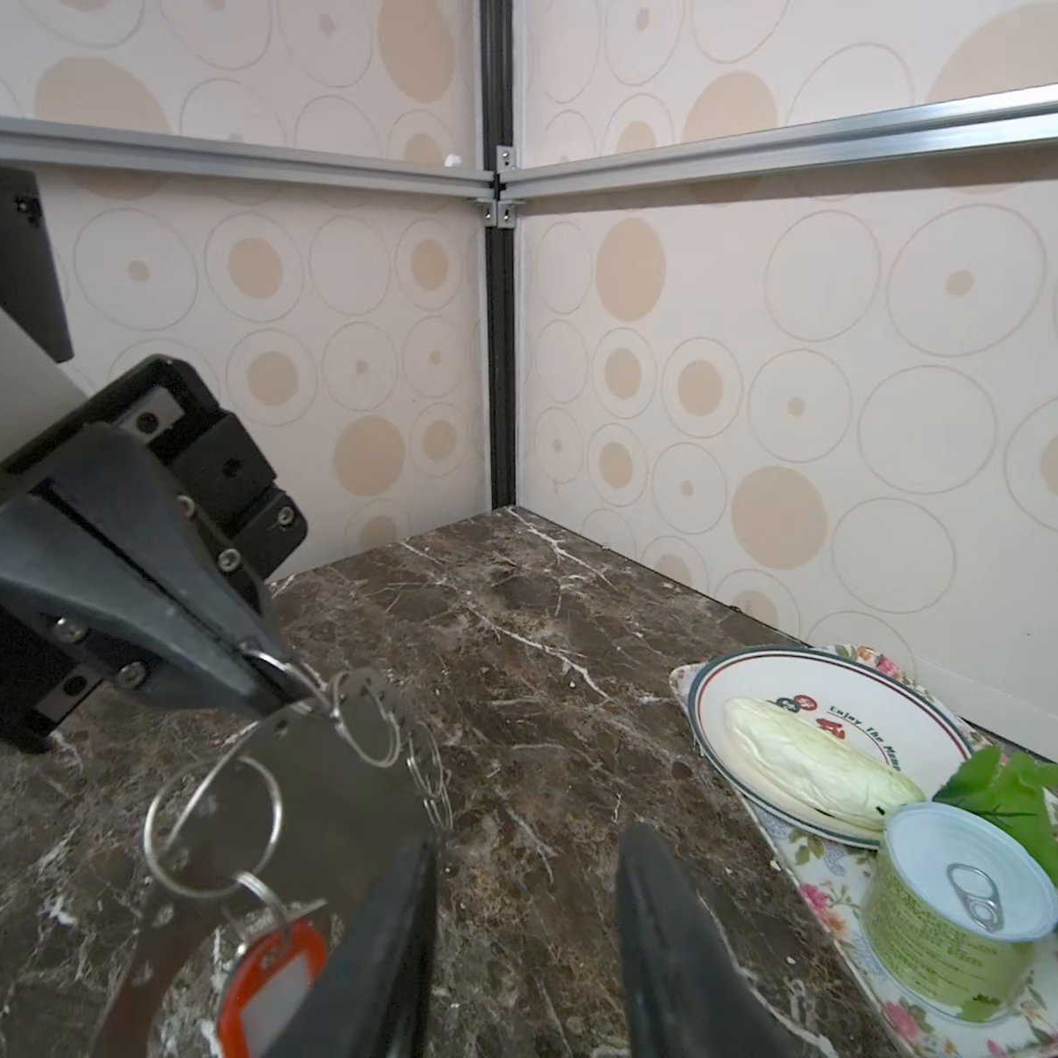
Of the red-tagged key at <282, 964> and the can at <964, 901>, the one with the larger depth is the can.
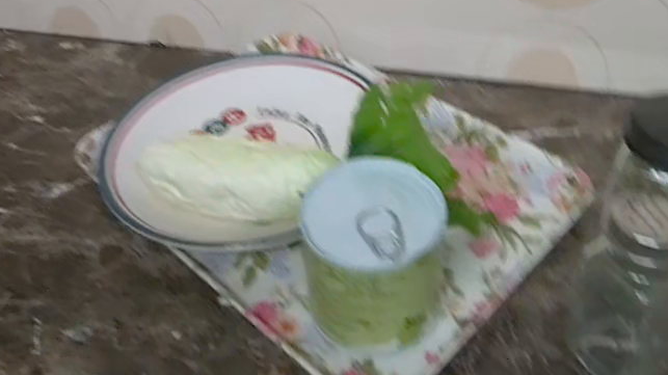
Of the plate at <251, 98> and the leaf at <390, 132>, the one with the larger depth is the plate.
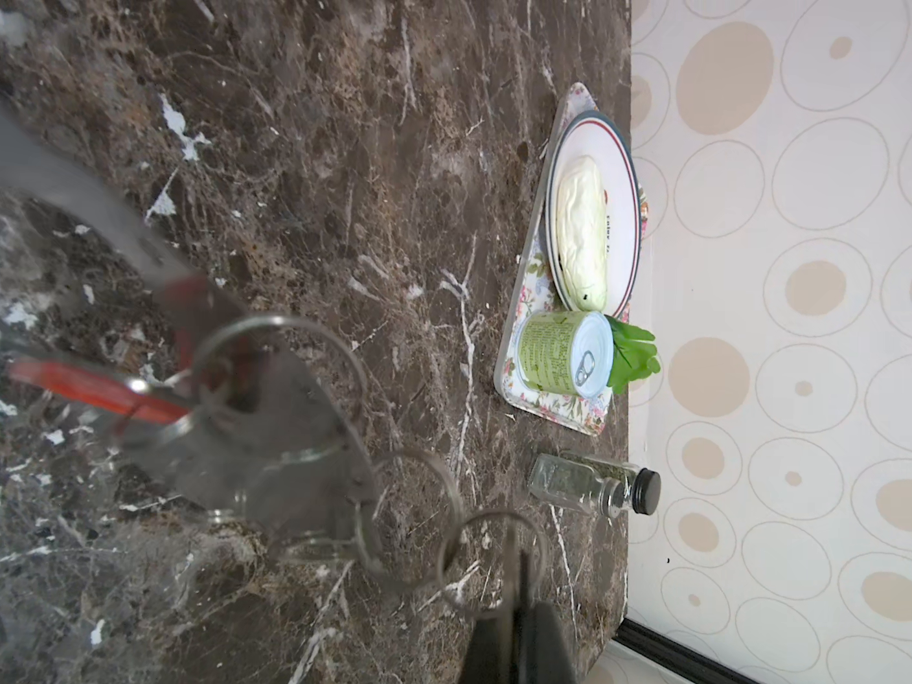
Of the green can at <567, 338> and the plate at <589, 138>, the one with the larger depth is the plate.
